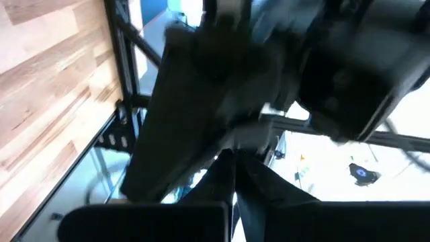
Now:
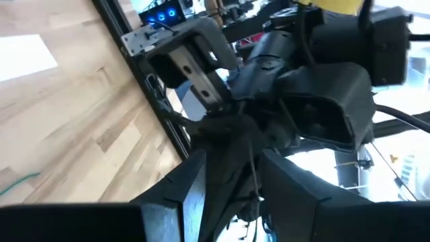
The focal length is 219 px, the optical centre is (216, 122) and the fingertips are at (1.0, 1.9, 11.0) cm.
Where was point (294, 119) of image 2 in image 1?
[303, 80]
